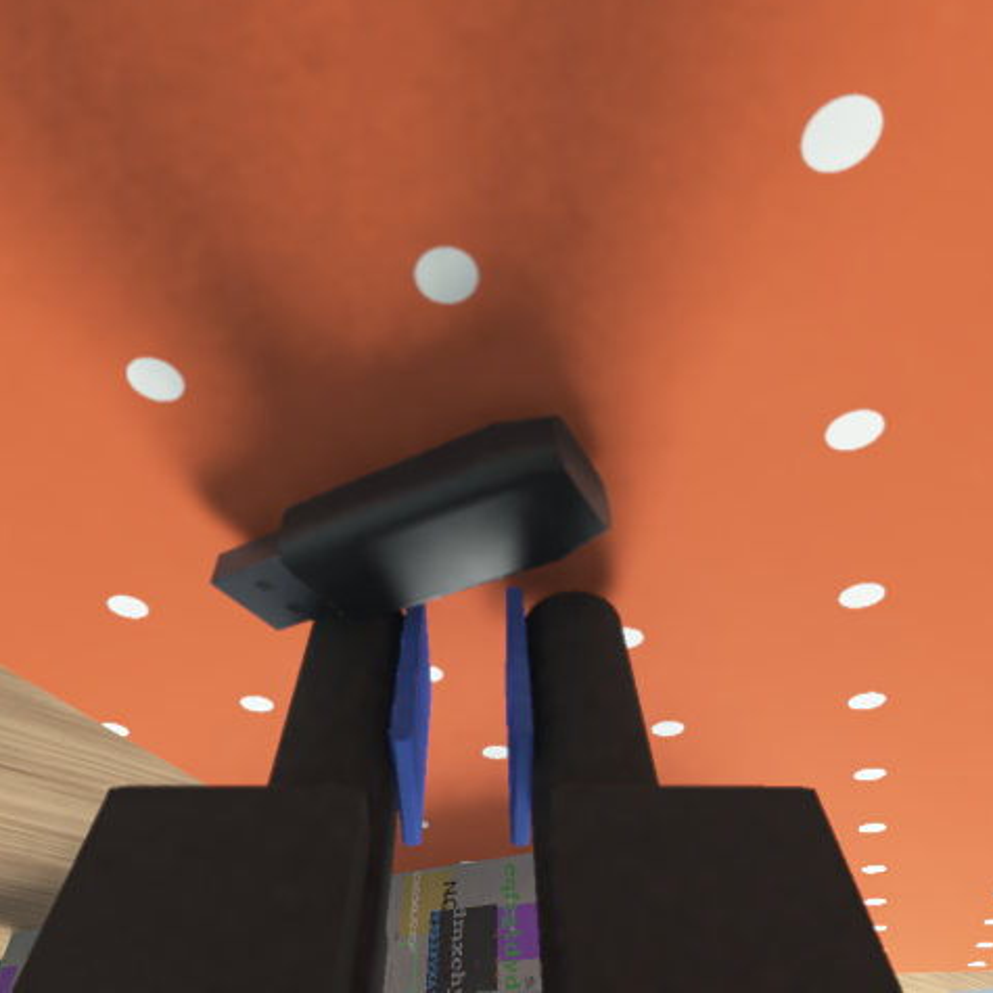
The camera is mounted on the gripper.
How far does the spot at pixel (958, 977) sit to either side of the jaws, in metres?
0.180 right

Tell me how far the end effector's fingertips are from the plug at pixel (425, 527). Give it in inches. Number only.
1.3

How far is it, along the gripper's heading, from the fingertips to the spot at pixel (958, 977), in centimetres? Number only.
6.2

